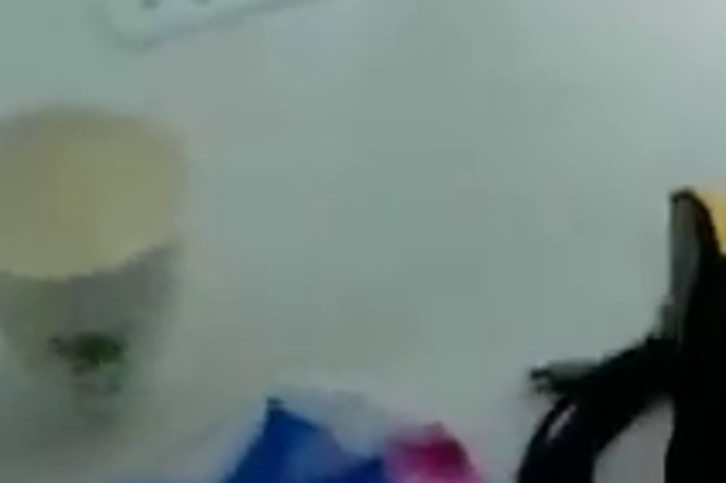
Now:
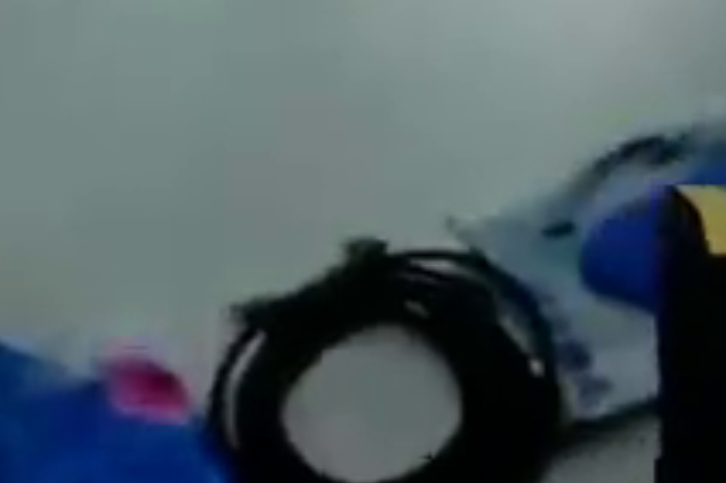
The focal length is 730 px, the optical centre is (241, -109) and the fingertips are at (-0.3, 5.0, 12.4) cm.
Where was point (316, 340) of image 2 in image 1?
[621, 413]
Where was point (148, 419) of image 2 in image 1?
out of view
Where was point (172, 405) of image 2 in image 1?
out of view
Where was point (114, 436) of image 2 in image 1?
out of view
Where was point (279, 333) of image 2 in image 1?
[588, 405]
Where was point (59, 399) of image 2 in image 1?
[336, 478]
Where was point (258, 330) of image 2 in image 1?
[570, 401]
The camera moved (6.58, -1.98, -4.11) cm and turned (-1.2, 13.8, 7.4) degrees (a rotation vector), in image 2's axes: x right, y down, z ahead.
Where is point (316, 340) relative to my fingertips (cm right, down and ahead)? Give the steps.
In image 1: (621, 413)
Lens distortion: too large to triangulate
Depth by eye: about 22.5 cm
Right of the camera: about 2.7 cm
Down from the camera: about 16.1 cm
Offset = (right, down, depth) - fingertips = (2.7, 16.1, 22.5) - (-0.3, 5.0, 12.4) = (3.0, 11.1, 10.1) cm
Would closing now pinch that exact spot? no
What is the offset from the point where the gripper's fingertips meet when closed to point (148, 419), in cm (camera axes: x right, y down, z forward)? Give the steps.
In image 1: out of view, so can't triangulate
Depth by eye: about 18.8 cm
Right of the camera: about -3.0 cm
Down from the camera: about 17.0 cm
Offset = (right, down, depth) - fingertips = (-3.0, 17.0, 18.8) - (-0.3, 5.0, 12.4) = (-2.7, 12.0, 6.4) cm
Would closing now pinch that exact spot? no
